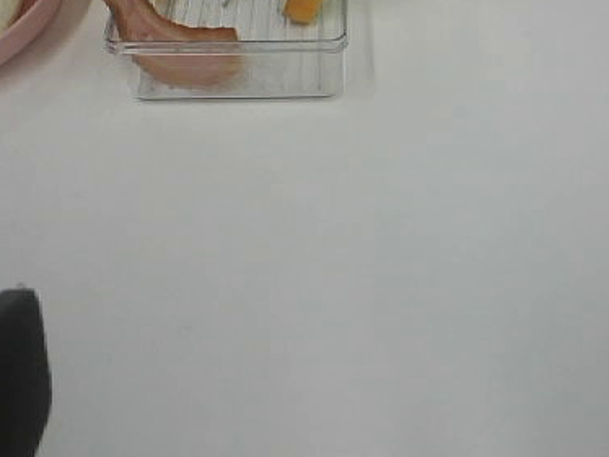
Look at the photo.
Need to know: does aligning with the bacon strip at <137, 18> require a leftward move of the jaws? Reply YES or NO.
YES
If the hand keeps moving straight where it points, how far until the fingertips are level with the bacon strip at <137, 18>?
0.348 metres
